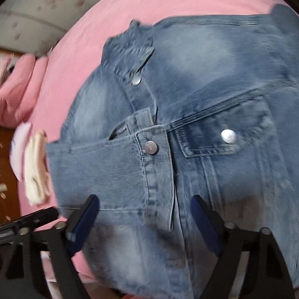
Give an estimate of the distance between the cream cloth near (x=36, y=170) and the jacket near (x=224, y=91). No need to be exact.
Roughly 61 cm.
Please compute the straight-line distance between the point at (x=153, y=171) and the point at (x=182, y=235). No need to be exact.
It comes to 10 cm.
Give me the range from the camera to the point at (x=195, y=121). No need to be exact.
17 cm.
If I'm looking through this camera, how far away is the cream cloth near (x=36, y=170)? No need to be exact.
41 cm, roughly.
